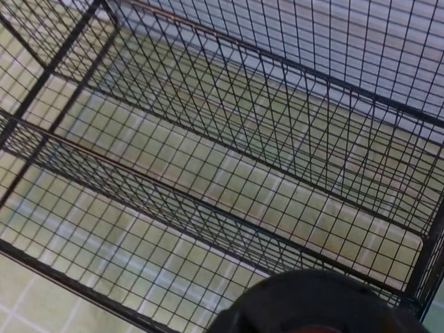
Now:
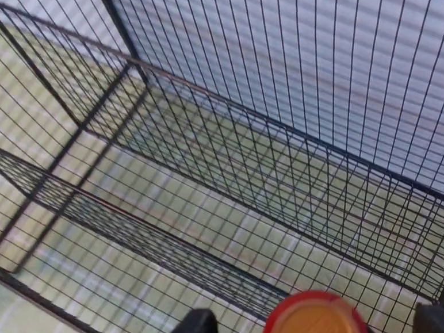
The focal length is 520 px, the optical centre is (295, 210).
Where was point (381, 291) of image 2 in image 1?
[369, 228]
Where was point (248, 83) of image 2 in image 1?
[221, 10]
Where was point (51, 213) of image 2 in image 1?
[21, 161]
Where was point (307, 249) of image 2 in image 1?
[291, 189]
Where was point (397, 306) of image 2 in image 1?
[385, 243]
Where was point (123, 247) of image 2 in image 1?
[98, 192]
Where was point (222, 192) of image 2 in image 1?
[200, 132]
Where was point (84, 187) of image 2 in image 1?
[55, 132]
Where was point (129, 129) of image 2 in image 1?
[99, 70]
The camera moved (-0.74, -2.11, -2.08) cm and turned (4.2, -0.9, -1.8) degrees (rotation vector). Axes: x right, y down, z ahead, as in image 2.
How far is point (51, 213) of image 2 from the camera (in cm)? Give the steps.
In image 1: (21, 161)
Lens distortion: small
Without the rotation = (21, 161) rotated by (-4.2, 0.9, 1.8) degrees = (34, 191)
Shift in y = 191 - 213 = -22 px
Pixels from centre = 191 - 210 = -19 px
Depth = (focal length * move down - pixels from centre * move ahead) / shift = (520 * (-2.11) - (-19) * (-2.08)) / (-22) = (-1097.2 - 39.52) / (-22) = -1136.72 / (-22) = 51.7 cm
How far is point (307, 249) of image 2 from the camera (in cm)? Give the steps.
In image 1: (291, 189)
Lens distortion: small
Without the rotation = (291, 189) rotated by (-4.2, 0.9, 1.8) degrees = (299, 227)
Shift in y = 227 - 249 = -22 px
Pixels from centre = 227 - 210 = 17 px
Depth = (focal length * move down - pixels from centre * move ahead) / shift = (520 * (-2.11) - 17 * (-2.08)) / (-22) = (-1097.2 - (-35.36)) / (-22) = -1061.84 / (-22) = 48.3 cm
